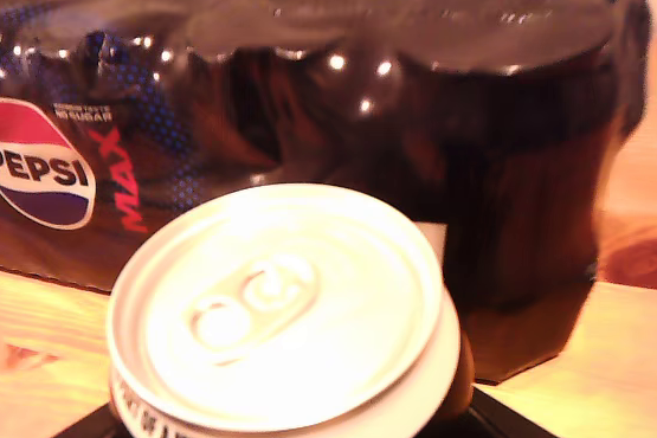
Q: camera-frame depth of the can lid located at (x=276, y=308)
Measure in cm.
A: 8.4 cm
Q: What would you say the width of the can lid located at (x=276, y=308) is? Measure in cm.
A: 5.4 cm
